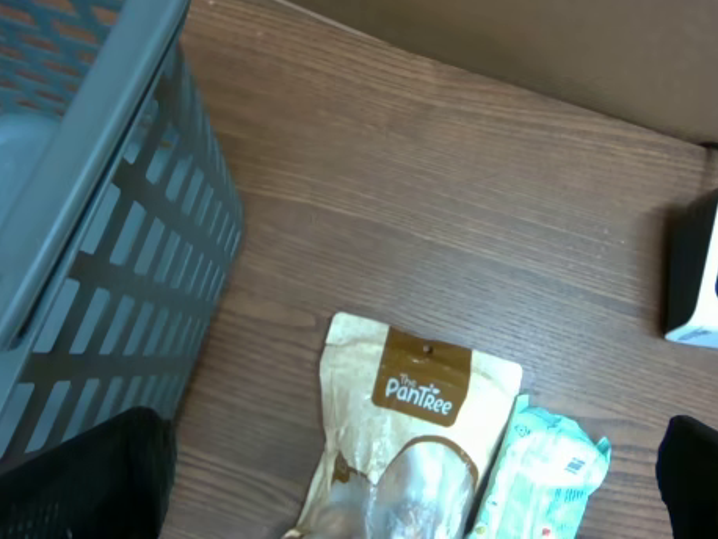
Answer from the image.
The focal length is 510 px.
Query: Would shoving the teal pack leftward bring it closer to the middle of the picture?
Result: yes
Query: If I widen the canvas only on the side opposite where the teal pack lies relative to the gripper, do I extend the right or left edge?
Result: left
